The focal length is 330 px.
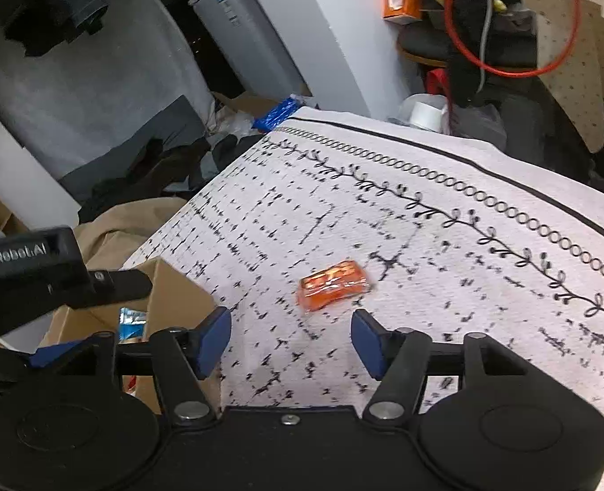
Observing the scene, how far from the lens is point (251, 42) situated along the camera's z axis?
110.7 cm

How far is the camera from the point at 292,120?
49.5 centimetres

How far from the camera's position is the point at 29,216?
52.59 inches

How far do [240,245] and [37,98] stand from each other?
68.06 inches

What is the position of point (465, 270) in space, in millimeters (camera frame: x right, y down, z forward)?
(123, 20, 229)

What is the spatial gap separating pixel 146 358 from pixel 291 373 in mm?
176

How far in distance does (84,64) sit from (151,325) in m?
1.79

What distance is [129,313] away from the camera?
0.30m

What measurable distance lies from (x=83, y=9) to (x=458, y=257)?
4.107 feet

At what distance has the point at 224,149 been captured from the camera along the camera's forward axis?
137.3 cm

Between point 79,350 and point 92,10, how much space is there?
4.004 feet

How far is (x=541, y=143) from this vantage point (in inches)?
22.21

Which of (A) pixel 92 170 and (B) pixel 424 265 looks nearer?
(B) pixel 424 265

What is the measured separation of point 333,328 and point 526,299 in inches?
5.82

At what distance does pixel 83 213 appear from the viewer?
1.40 meters

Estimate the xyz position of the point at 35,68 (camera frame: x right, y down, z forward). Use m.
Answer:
(-1.378, -0.906, 1.109)

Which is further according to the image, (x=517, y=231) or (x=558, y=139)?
(x=558, y=139)

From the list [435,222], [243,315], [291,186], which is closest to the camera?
[435,222]

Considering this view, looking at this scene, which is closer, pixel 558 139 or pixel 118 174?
pixel 558 139

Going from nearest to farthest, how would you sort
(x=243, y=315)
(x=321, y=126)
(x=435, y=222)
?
(x=435, y=222) < (x=243, y=315) < (x=321, y=126)

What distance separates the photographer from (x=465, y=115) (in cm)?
60.7

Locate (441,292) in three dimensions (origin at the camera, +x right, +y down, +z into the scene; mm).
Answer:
(105, 36, 232)

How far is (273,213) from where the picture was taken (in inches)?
14.81
